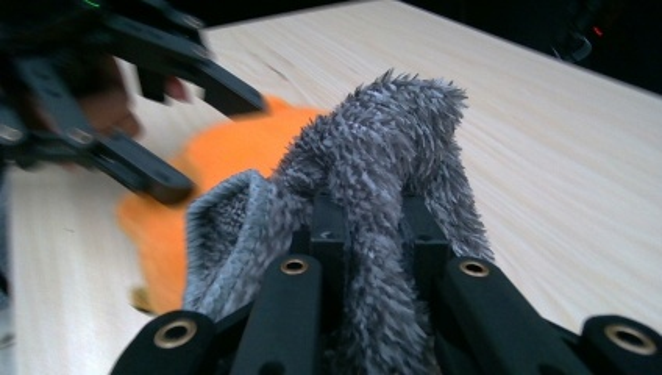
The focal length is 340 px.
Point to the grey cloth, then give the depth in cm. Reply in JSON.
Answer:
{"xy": [389, 178], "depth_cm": 8.6}

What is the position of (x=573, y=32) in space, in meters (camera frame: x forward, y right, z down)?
(1.474, 1.064, -0.680)

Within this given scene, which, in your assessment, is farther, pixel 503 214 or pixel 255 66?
pixel 255 66

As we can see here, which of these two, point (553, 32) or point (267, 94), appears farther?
point (553, 32)

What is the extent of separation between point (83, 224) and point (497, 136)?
1.127ft

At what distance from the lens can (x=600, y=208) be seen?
0.825ft

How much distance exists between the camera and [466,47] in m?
0.48

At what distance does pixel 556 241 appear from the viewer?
0.23 metres

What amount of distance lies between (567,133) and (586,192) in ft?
0.28

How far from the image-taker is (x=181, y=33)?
7.23 inches

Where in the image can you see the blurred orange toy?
[227, 157]

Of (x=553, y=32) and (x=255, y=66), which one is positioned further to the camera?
(x=553, y=32)

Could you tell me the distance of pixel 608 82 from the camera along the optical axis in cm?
41.0

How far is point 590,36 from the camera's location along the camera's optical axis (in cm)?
152.4

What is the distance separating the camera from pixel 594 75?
421 millimetres

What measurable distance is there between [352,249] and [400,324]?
0.02 m

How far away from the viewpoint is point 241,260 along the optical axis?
8.6 centimetres

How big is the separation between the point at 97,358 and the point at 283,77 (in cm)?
31.8

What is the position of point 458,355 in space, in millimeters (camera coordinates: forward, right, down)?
(64, 24, 32)
